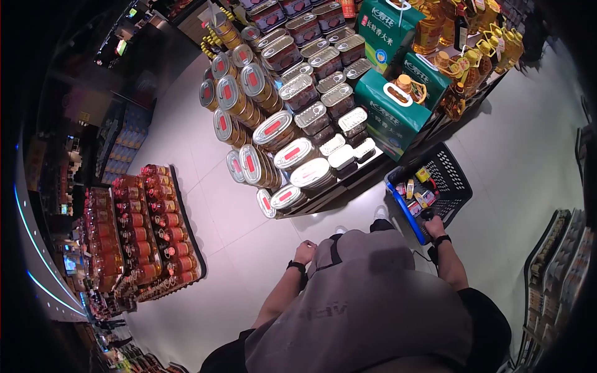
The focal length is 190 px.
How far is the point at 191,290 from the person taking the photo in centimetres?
175.9

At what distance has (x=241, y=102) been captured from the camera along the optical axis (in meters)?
0.467

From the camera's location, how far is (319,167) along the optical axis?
0.657 metres

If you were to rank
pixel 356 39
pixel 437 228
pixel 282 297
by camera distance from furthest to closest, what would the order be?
pixel 437 228
pixel 356 39
pixel 282 297

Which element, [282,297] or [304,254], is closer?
[282,297]

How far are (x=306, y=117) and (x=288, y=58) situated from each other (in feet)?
0.623

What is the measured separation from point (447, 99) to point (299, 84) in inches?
26.19

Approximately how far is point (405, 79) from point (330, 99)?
244 mm

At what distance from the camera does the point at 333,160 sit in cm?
67.7

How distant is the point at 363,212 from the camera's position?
1.395m

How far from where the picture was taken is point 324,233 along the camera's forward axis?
144.7cm

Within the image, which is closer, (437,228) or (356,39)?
(356,39)

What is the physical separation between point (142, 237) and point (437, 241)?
2.163m

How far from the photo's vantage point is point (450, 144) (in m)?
1.302

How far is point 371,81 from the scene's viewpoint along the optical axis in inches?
20.05

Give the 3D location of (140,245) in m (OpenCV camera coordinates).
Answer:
(-1.565, 0.571, 1.200)

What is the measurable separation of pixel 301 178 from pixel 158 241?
178.3 cm

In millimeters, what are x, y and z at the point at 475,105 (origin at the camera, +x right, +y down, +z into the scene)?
(1439, -670, 1046)

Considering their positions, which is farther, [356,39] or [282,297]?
[356,39]

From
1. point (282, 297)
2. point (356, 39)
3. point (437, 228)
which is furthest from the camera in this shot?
point (437, 228)

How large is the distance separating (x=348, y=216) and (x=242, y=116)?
114.0 cm

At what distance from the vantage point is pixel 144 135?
8.296 ft

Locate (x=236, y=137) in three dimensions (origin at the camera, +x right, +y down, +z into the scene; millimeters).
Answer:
(-234, -154, 585)
